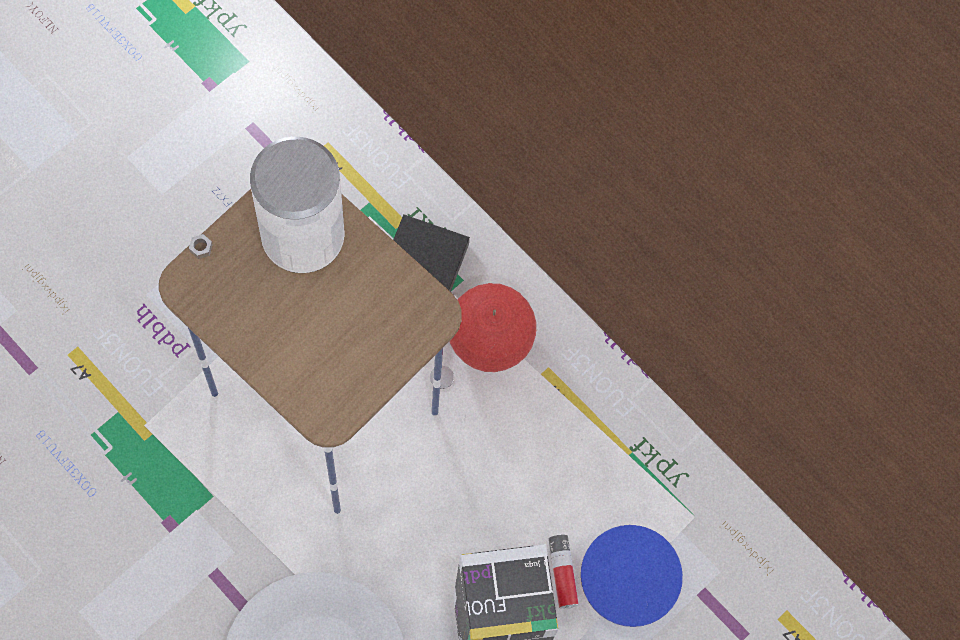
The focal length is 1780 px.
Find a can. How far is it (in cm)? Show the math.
Pixel: (298, 204)
Opposite edges: (255, 208), (341, 201)
Apparent size = sqrt((341 - 255)^2 + (208 - 201)^2) = 86 px
Physical size: about 6.3 cm
Distance = focal length * physical size / apparent size = 1780 * 6.3 / 86 = 130.4 cm
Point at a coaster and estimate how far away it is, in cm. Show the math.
Pixel: (631, 575)
Opposite edges: (581, 576), (682, 576)
Apparent size = 682 - 581 = 101 px
Physical size: about 9.3 cm
Distance = focal length * physical size / apparent size = 1780 * 9.3 / 101 = 163.9 cm
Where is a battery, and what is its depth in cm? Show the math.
Pixel: (563, 571)
Opposite edges: (557, 535), (568, 607)
Apparent size = sqrt((568 - 557)^2 + (607 - 535)^2) = 73 px
Physical size: about 6.6 cm
Distance = focal length * physical size / apparent size = 1780 * 6.6 / 73 = 160.9 cm
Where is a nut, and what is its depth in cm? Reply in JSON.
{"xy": [198, 240], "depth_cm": 140.9}
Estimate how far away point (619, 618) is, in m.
1.62
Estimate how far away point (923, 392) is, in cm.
250.1
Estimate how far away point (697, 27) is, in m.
2.67
